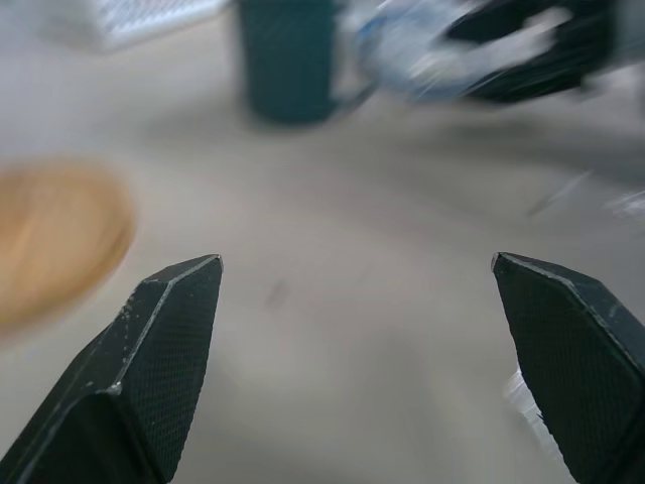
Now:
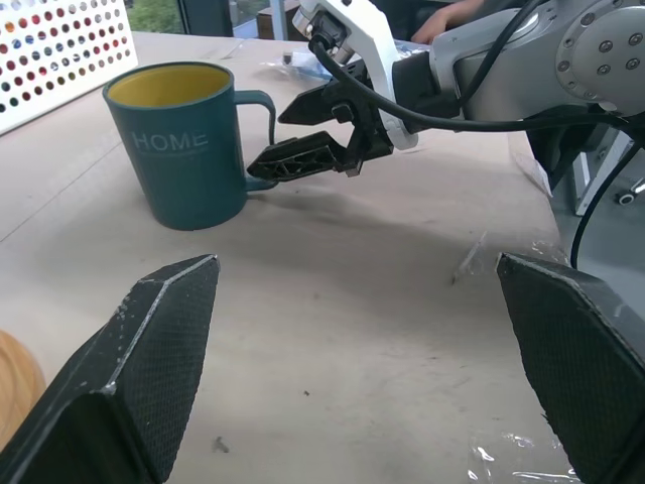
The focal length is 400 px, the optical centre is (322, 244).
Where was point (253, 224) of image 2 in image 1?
[339, 131]
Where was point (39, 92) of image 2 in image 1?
[164, 3]
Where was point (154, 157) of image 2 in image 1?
[260, 43]
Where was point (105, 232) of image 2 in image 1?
[201, 118]
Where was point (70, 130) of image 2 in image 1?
[184, 40]
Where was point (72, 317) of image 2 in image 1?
[161, 174]
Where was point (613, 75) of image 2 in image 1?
out of view
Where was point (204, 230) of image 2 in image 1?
[291, 129]
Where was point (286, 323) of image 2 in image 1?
[356, 213]
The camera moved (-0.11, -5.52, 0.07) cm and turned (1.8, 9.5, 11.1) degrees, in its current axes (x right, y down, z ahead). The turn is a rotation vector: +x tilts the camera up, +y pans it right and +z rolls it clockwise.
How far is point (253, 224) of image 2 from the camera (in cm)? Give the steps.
In image 1: (339, 131)
Lens distortion: small
Corrected for the turn = (339, 131) rotated by (-1.8, -9.5, -11.1) degrees = (252, 149)
Parallax in y = 149 - 224 = -75 px
Pixels from centre = 149 - 244 = -95 px
Depth = (focal length · move down - pixels from centre · move ahead) / parallax = (400 · (-5.52) - (-95) · 0.07) / (-75) = (-2208 - (-6.65)) / (-75) = -2201.35 / (-75) = 29.4 cm
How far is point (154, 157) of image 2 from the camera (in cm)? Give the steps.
In image 1: (260, 43)
Lens distortion: small
Corrected for the turn = (260, 43) rotated by (-1.8, -9.5, -11.1) degrees = (153, 72)
Parallax in y = 72 - 157 = -85 px
Pixels from centre = 72 - 244 = -172 px
Depth = (focal length · move down - pixels from centre · move ahead) / parallax = (400 · (-5.52) - (-172) · 0.07) / (-85) = (-2208 - (-12.04)) / (-85) = -2195.96 / (-85) = 25.8 cm
